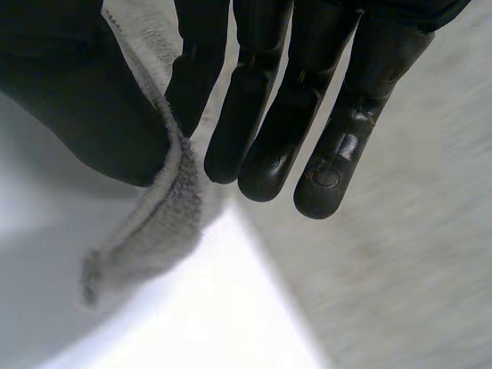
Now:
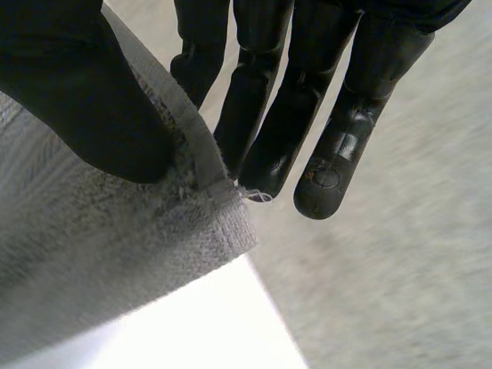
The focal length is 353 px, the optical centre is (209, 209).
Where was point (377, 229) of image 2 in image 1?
[430, 235]
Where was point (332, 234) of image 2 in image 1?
[376, 241]
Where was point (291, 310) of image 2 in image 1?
[325, 331]
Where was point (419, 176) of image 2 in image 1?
[480, 174]
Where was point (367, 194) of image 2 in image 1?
[418, 196]
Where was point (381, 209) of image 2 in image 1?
[435, 212]
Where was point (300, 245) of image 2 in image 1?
[338, 255]
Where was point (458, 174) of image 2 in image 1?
out of view
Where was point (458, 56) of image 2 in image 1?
out of view
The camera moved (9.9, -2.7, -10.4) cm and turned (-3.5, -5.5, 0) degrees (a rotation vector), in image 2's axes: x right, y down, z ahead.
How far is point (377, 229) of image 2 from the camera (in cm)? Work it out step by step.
In image 1: (430, 235)
Lens distortion: small
Without the rotation = (430, 235) rotated by (3.5, 5.5, 0) degrees = (480, 214)
Parallax in x = 480 - 377 = 103 px
Pixels from centre = 480 - 209 = 271 px
Depth = (focal length * move right - pixels from centre * move ahead) / parallax = (353 * 9.9 - 271 * (-10.4)) / 103 = (3494.7 - (-2818.4)) / 103 = 6313.1 / 103 = 61.3 cm
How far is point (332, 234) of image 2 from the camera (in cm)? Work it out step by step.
In image 1: (376, 241)
Lens distortion: small
Without the rotation = (376, 241) rotated by (3.5, 5.5, 0) degrees = (419, 220)
Parallax in x = 419 - 332 = 87 px
Pixels from centre = 419 - 209 = 210 px
Depth = (focal length * move right - pixels from centre * move ahead) / parallax = (353 * 9.9 - 210 * (-10.4)) / 87 = (3494.7 - (-2184)) / 87 = 5678.7 / 87 = 65.3 cm
